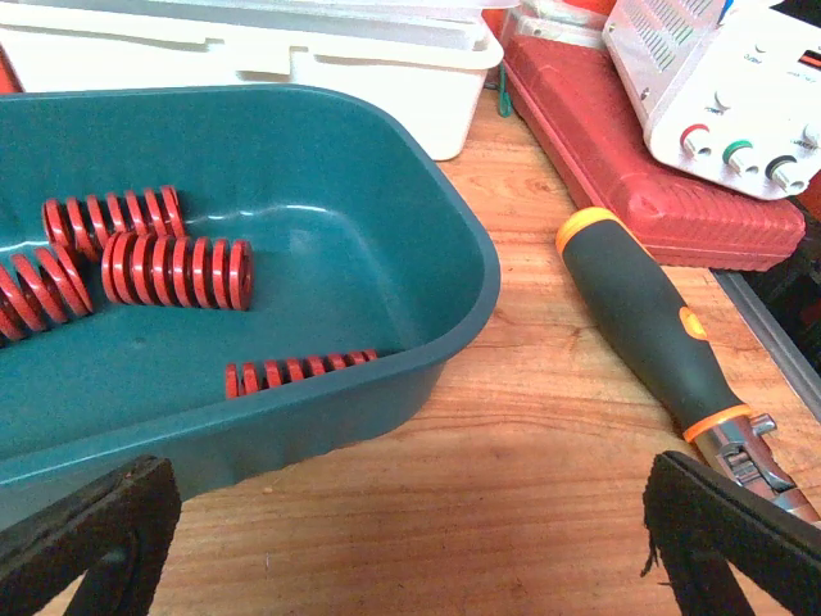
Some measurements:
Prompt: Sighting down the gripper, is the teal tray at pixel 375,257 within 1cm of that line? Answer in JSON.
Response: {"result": false}

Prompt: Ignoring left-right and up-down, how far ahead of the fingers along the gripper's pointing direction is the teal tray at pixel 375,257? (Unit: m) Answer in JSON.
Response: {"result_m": 0.156}

